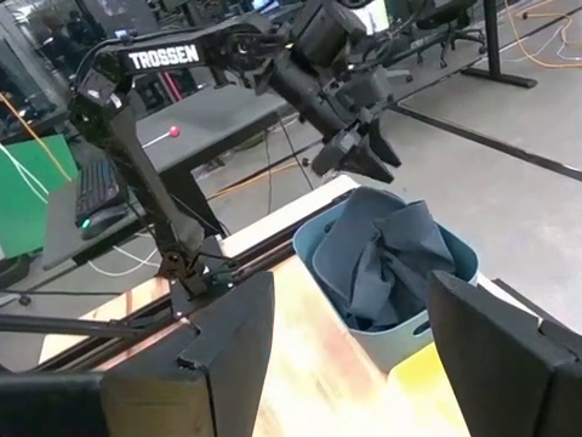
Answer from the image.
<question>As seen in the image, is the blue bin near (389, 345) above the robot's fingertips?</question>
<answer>No.</answer>
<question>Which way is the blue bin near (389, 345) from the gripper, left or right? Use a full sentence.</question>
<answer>Compared with the jaws, the blue bin near (389, 345) is off to the right.</answer>
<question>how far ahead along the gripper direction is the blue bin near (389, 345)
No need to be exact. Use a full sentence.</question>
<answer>The axial distance from the jaws to the blue bin near (389, 345) is 29 cm.</answer>
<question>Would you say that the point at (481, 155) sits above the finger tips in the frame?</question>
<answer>Yes.</answer>
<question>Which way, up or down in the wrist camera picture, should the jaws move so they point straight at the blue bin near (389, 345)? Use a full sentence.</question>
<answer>In the wrist camera frame, the gripper points at the blue bin near (389, 345) by going down.</answer>
